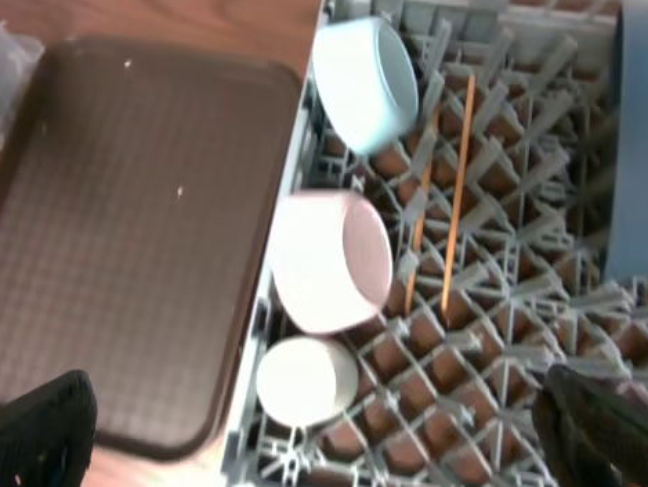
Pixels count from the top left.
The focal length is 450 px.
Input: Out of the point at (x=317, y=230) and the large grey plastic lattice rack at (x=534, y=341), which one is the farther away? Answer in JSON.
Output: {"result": "large grey plastic lattice rack at (x=534, y=341)"}
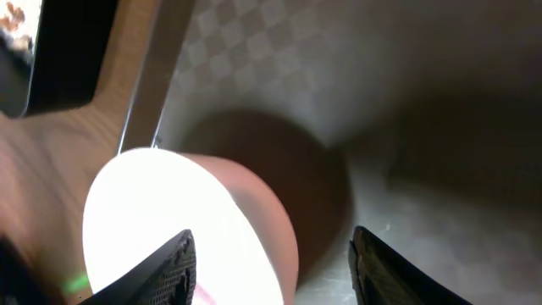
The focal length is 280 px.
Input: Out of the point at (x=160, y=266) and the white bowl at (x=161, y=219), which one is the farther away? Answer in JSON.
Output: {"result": "white bowl at (x=161, y=219)"}
